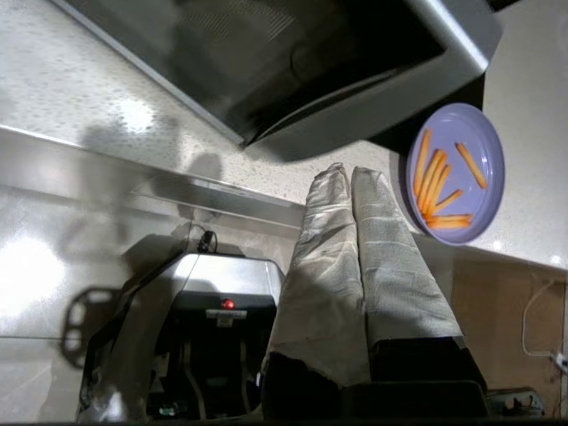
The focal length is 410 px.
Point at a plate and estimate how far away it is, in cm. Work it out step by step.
Pixel: (457, 123)
Opposite edges: (451, 245), (459, 103)
Apparent size = √((459 − 451)² + (245 − 103)²) = 142 px
Actual size ≈ 19.9 cm
Depth = focal length × actual size / apparent size = 410 × 19.9 / 142 = 57.5 cm
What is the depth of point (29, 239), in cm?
102.1
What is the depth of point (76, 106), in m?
0.362
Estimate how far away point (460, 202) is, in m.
0.601
